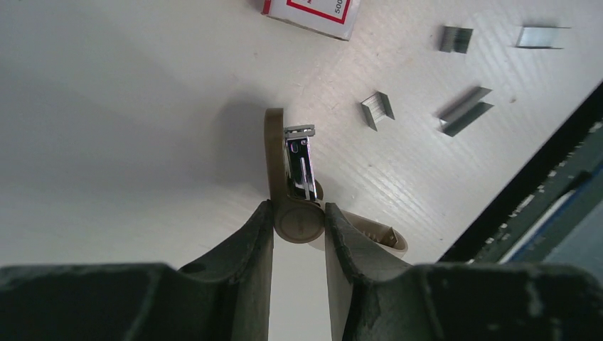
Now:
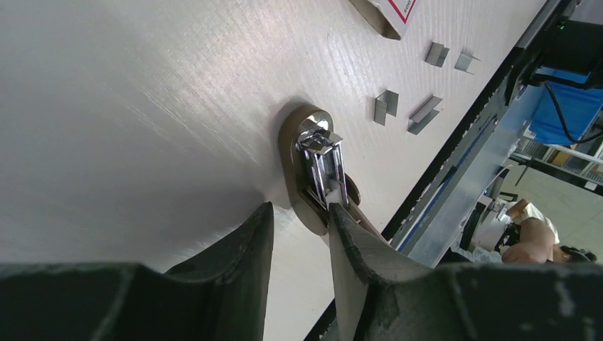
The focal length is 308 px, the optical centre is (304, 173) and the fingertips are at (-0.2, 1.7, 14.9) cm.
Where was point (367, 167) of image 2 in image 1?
[379, 176]
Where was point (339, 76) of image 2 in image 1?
[289, 88]
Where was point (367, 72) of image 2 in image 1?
[331, 78]
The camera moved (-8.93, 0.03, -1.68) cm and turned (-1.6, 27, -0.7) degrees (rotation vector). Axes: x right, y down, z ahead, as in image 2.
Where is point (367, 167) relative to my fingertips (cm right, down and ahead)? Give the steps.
Same point in image 1: (379, 176)
Lens distortion: small
Without the rotation = (379, 176) rotated by (1.6, -27, 0.7) degrees = (231, 167)
Disparity in x = 231 - 367 = -136 px
Pixels from centre = 231 - 304 = -73 px
Depth = (focal length * move right - pixels from centre * move ahead) / disparity = (308 * (-8.93) - (-73) * (-1.68)) / (-136) = (-2750.44 - 122.64) / (-136) = -2873.08 / (-136) = 21.1 cm
Right of the camera = (x - centre x) * depth / focal length = (367 - 304) * 21.1 / 308 = 4.3 cm
Down from the camera = (y - centre y) * depth / focal length = (167 - 173) * 21.1 / 308 = -0.4 cm
From the fingertips = (right, down, depth) - fingertips = (4.3, -0.4, 21.1) - (-0.2, 1.7, 14.9) = (4.5, -2.1, 6.2) cm
Would closing now pinch that exact spot? no
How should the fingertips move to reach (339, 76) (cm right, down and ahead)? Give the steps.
Same point in image 1: (289, 88)
Lens distortion: small
Without the rotation = (289, 88) rotated by (1.6, -27, 0.7) degrees = (128, 64)
Disparity in x = 128 - 339 = -211 px
Pixels from centre = 128 - 304 = -176 px
Depth = (focal length * move right - pixels from centre * move ahead) / disparity = (308 * (-8.93) - (-176) * (-1.68)) / (-211) = (-2750.44 - 295.68) / (-211) = -3046.12 / (-211) = 14.4 cm
Right of the camera = (x - centre x) * depth / focal length = (339 - 304) * 14.4 / 308 = 1.6 cm
Down from the camera = (y - centre y) * depth / focal length = (76 - 173) * 14.4 / 308 = -4.5 cm
From the fingertips = (right, down, depth) - fingertips = (1.6, -4.5, 14.4) - (-0.2, 1.7, 14.9) = (1.8, -6.2, -0.5) cm
Would closing now pinch that exact spot? no
